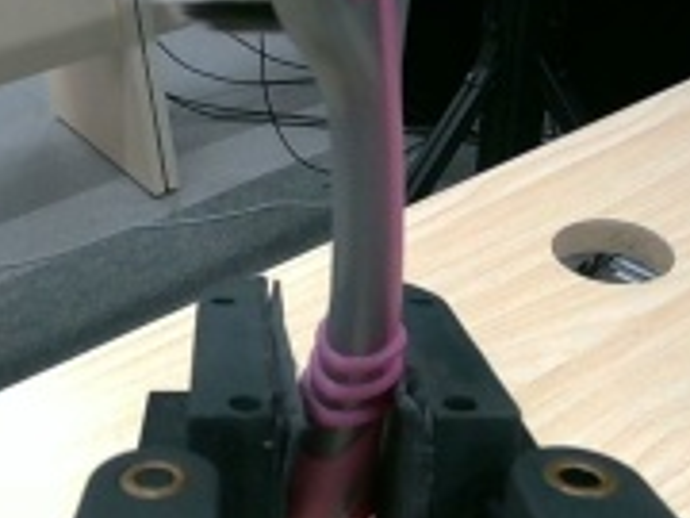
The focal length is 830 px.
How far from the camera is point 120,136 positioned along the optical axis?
1733mm

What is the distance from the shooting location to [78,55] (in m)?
1.466

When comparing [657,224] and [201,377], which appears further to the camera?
[657,224]

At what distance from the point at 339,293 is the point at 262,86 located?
205.2 centimetres

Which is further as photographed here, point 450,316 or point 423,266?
point 423,266

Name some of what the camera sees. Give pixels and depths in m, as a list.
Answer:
- grey-and-pink toothbrush [350,212]: 0.078 m

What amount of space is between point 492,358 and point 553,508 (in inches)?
10.03

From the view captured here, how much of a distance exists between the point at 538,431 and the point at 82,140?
5.980 ft

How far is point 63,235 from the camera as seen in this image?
5.279 feet

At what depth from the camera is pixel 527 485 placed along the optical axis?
2.82 inches

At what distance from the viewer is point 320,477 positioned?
3.45 inches

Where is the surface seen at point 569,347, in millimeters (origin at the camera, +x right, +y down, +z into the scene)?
(83, 34, 325)

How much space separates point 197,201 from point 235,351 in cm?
163.3

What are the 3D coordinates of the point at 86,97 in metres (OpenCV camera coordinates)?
(-0.578, -0.359, 1.809)

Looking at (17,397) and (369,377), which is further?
(17,397)

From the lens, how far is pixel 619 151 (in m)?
0.448

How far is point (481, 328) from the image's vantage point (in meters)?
0.335

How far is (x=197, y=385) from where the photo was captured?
81mm
